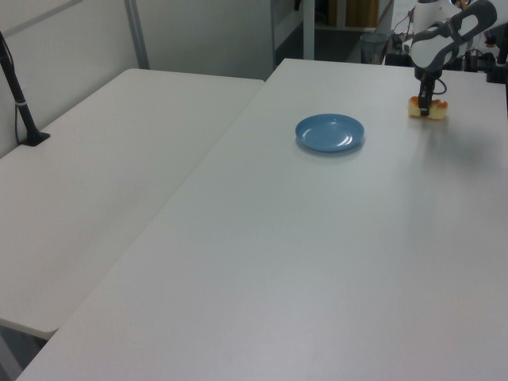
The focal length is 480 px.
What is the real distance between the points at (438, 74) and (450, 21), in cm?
28.1
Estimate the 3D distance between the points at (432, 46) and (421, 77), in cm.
22.2
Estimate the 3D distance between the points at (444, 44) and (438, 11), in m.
0.14
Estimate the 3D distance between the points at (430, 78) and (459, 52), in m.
0.17
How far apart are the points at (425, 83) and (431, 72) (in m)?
0.04
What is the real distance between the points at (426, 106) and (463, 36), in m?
0.35
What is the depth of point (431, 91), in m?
1.39
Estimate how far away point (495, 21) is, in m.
1.01
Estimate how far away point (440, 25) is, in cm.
117.7
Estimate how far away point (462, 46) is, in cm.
117.4
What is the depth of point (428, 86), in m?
1.37
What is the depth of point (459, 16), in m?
1.05
